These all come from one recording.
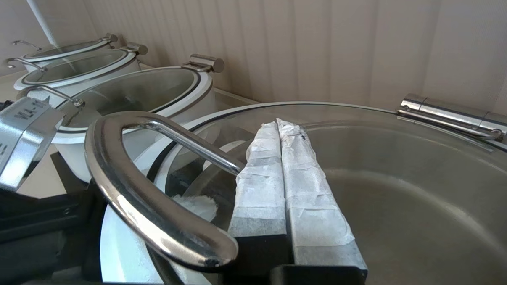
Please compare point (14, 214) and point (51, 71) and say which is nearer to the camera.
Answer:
point (14, 214)
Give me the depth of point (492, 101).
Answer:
approximately 30.1 cm
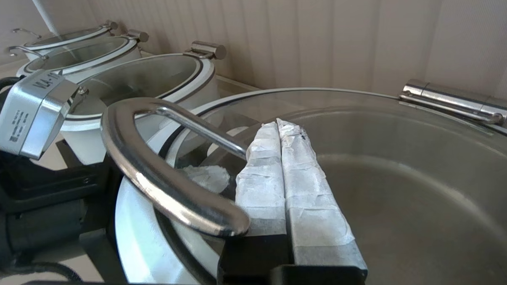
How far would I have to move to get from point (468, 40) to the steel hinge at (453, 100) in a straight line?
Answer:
approximately 7.6 cm
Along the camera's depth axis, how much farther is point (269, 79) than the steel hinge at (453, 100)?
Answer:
approximately 29.9 cm
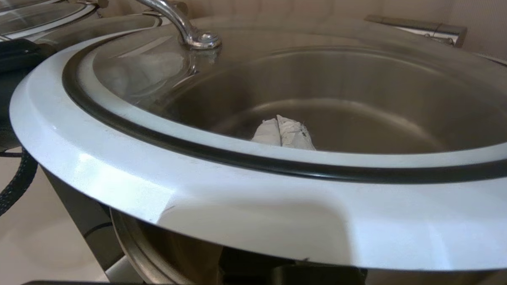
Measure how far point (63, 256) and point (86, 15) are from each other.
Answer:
approximately 66.3 cm
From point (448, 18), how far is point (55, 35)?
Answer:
approximately 66.5 cm
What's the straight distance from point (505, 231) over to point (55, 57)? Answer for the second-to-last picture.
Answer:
approximately 103.8 cm
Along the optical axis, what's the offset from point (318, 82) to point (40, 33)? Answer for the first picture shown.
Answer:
approximately 74.6 cm
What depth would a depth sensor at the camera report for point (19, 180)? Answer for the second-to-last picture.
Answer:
approximately 17.9 cm
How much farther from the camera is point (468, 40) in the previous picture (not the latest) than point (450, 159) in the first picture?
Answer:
6.2 cm
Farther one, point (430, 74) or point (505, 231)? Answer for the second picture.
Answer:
point (430, 74)
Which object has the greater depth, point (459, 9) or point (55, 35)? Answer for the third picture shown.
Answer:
point (55, 35)
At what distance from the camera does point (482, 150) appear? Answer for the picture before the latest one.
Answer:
approximately 22.3 cm
